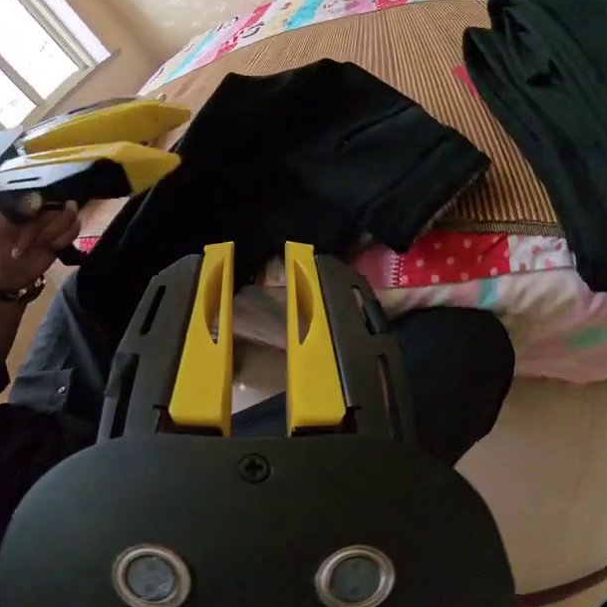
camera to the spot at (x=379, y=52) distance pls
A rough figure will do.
15 inches
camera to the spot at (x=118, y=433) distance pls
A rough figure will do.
2 inches
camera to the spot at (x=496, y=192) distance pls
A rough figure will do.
9 inches
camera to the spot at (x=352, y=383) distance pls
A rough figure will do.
3 inches
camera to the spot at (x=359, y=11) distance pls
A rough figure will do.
19 inches
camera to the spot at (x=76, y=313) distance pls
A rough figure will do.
14 inches
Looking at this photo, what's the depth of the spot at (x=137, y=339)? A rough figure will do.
3 inches
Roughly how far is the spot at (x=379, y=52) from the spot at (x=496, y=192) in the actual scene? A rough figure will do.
15 inches
